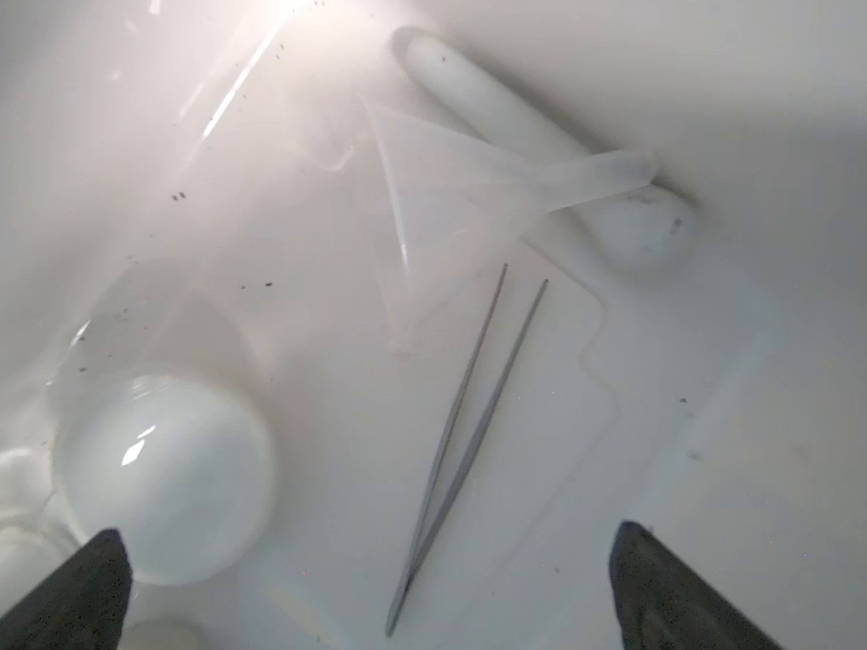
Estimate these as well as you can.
Question: Am I to the right of the flask at (171,467), meaning I should slide left?
(A) No
(B) Yes
Answer: (B)

Question: How far does the hand need to go straight ahead to be even with the flask at (171,467)?
(A) 2.3 inches
(B) 1.2 inches
(C) 0.3 inches
(D) 0.6 inches
Answer: (A)

